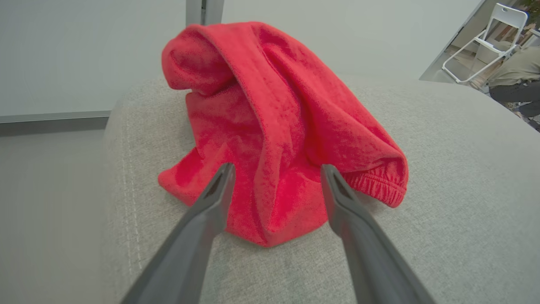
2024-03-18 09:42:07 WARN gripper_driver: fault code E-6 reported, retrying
> For this image, determine the depth of the spot at [455, 62].
224.4 cm.
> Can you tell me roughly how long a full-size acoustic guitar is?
A full-size acoustic guitar is about 1 metre long.
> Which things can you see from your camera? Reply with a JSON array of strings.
["crumpled red fabric item", "grey upholstered surface", "two gripper fingers", "white folding chair", "part of a person"]
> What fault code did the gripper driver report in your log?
The gripper driver reported fault code E-6.
> Identify whichever of the spot at [502, 126] and the grey seat at pixel [450, 192] lies farther from the camera.
The spot at [502, 126].
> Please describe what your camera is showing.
My two gripper fingers point toward a crumpled piece of soft red fabric on a grey upholstered surface, with a white folding chair and part of a person in the background.
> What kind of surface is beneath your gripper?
It is a grey, fabric-covered surface that looks like upholstery.
